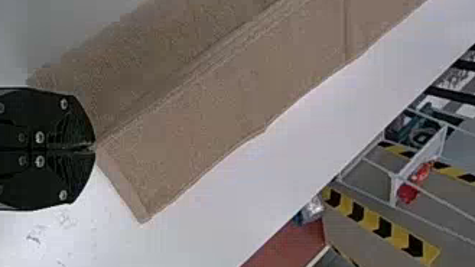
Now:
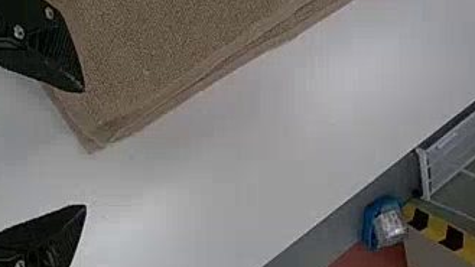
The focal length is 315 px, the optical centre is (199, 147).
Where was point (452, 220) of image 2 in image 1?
[356, 197]
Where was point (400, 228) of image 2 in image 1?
[320, 207]
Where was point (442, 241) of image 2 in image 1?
[349, 215]
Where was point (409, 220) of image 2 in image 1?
[326, 199]
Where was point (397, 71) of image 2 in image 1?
[329, 130]
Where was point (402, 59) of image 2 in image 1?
[332, 123]
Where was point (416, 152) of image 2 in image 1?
hidden
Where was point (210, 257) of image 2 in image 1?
[212, 262]
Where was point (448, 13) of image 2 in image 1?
[358, 92]
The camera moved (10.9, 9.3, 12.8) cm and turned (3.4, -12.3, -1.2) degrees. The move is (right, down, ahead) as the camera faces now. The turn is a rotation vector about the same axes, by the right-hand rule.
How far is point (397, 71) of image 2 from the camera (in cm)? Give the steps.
In image 1: (329, 130)
Lens distortion: small
With the camera's turn undone = (329, 130) rotated by (-3.4, 12.3, 1.2) degrees = (417, 152)
Shift in y = 152 − 71 = 81 px
Pixels from centre = 152 − 147 = 5 px
Depth = (focal length × move down − pixels from centre × move ahead) ÷ shift = (315 × 9.3 − 5 × 12.8) ÷ 81 = (2929.5 − 64) ÷ 81 = 2865.5 ÷ 81 = 35.4 cm
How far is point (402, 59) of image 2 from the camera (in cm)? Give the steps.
In image 1: (332, 123)
Lens distortion: small
With the camera's turn undone = (332, 123) rotated by (-3.4, 12.3, 1.2) degrees = (421, 144)
Shift in y = 144 − 59 = 85 px
Pixels from centre = 144 − 147 = -3 px
Depth = (focal length × move down − pixels from centre × move ahead) ÷ shift = (315 × 9.3 − (-3) × 12.8) ÷ 85 = (2929.5 − (-38.4)) ÷ 85 = 2967.9 ÷ 85 = 34.9 cm
